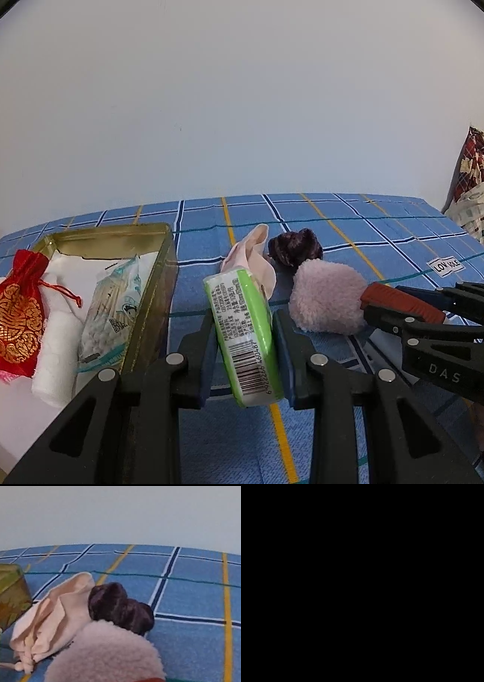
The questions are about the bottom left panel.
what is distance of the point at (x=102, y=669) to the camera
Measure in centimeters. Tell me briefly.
The camera is separated from the point at (x=102, y=669) by 13 cm.
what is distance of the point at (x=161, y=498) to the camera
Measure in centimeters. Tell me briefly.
The camera is separated from the point at (x=161, y=498) by 40 cm.
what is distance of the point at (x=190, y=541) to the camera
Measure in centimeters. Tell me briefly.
The camera is separated from the point at (x=190, y=541) by 42 cm.
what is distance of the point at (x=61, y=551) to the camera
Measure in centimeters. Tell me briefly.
The camera is separated from the point at (x=61, y=551) by 47 cm.
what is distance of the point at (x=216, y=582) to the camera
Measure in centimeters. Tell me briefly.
The camera is separated from the point at (x=216, y=582) by 28 cm.
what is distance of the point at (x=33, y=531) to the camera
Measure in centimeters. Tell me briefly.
The camera is separated from the point at (x=33, y=531) by 52 cm.
